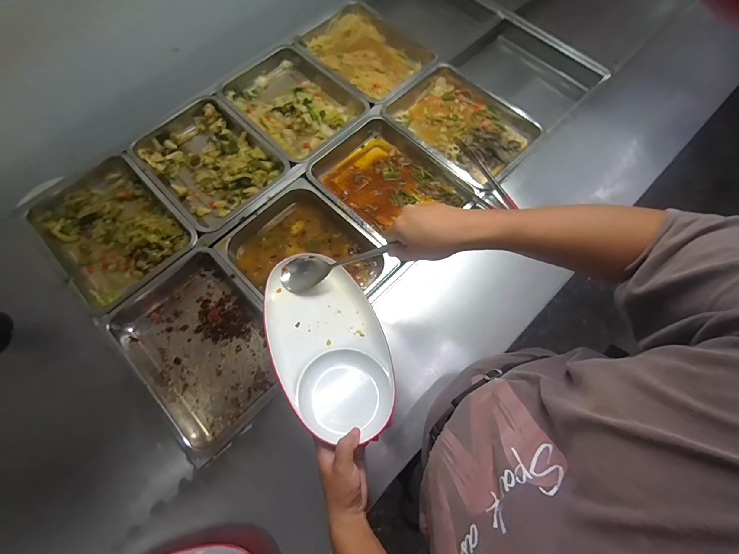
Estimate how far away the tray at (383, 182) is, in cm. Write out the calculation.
Opposite edges: (369, 119), (474, 207)
Real size ≈ 32.8 cm
Size in the image = √((474 - 369)² + (207 - 119)²) = 137 px
Focal length ≈ 340 px
Distance = focal length × real size / size in the image = 340 × 32.8 / 137 = 81.4 cm
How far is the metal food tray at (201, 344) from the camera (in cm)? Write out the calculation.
Opposite edges: (145, 287), (249, 424)
Real size ≈ 34.7 cm
Size in the image = √((249 - 145)² + (424 - 287)²) = 172 px
Distance = focal length × real size / size in the image = 340 × 34.7 / 172 = 68.6 cm
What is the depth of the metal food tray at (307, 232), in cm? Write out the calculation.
Opposite edges: (265, 204), (372, 300)
Real size ≈ 31.2 cm
Size in the image = √((372 - 265)² + (300 - 204)²) = 144 px
Distance = focal length × real size / size in the image = 340 × 31.2 / 144 = 73.7 cm
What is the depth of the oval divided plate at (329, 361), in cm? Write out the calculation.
Opposite edges: (299, 254), (362, 444)
Real size ≈ 32.7 cm
Size in the image = √((362 - 299)² + (444 - 254)²) = 200 px
Distance = focal length × real size / size in the image = 340 × 32.7 / 200 = 55.6 cm
